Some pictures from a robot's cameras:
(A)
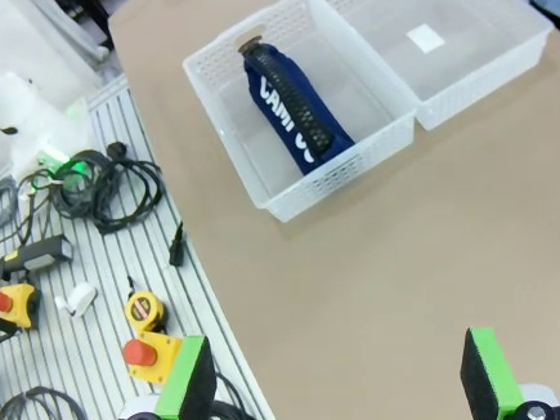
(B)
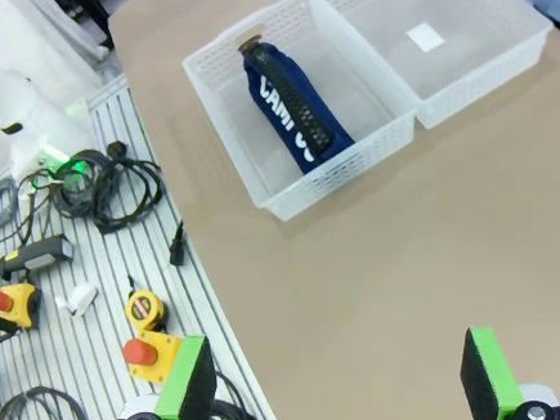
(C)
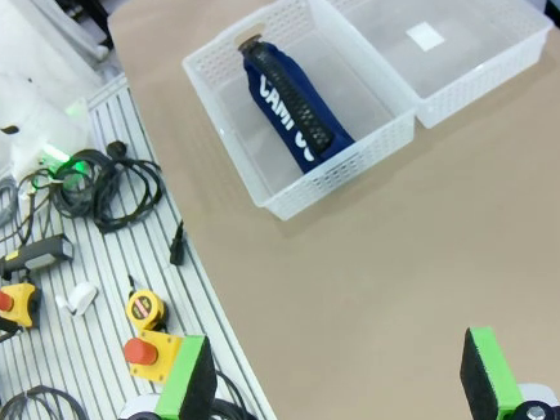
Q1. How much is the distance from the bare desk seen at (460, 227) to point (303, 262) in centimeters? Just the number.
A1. 18.6

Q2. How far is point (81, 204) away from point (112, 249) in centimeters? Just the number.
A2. 12.0

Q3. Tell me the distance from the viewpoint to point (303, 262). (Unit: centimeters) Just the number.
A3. 54.6

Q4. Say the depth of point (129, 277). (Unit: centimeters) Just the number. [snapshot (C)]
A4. 79.3

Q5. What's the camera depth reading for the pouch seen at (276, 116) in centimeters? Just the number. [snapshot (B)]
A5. 60.7

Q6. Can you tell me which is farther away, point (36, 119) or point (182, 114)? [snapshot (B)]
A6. point (36, 119)

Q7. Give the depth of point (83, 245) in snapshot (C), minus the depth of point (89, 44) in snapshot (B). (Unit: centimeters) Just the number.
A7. -146.6

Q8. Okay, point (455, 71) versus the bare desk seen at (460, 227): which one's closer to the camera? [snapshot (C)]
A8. bare desk seen at (460, 227)

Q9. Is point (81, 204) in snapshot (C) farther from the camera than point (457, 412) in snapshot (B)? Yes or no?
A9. yes

